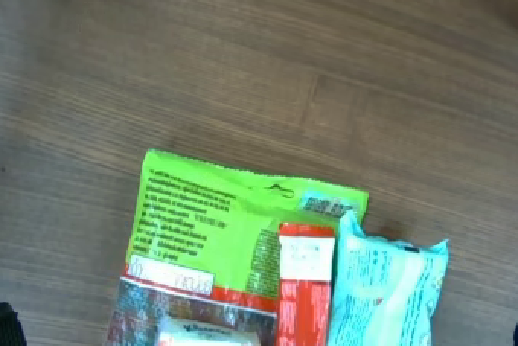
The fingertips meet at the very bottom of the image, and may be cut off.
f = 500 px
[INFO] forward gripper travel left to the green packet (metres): 0.173
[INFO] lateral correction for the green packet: left
